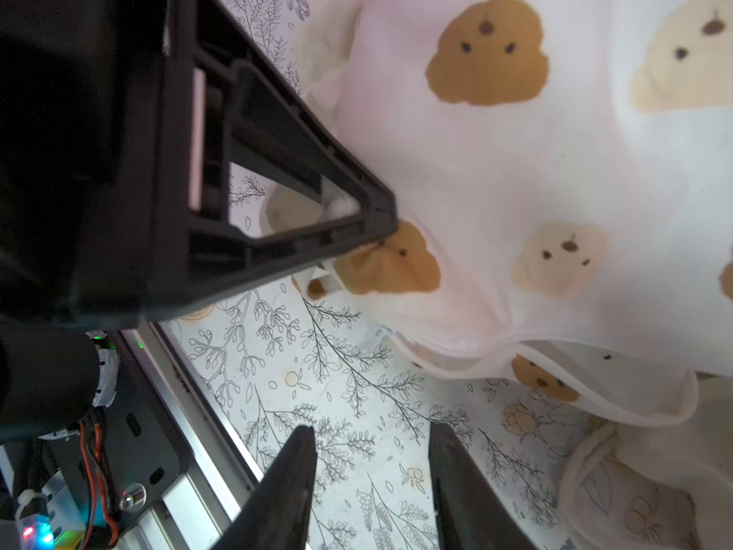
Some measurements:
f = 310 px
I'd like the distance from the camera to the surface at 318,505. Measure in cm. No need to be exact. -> 20 centimetres.
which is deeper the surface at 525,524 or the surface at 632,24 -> The surface at 525,524.
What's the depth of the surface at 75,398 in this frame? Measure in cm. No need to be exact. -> 20 centimetres.
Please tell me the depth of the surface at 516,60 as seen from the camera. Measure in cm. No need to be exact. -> 9 centimetres.
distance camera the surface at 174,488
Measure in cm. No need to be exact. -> 21 centimetres.
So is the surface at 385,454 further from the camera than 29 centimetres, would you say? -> No.
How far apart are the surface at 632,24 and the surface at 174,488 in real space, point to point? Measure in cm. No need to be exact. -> 31 centimetres.
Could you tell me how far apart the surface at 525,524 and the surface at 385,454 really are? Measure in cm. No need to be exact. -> 9 centimetres.
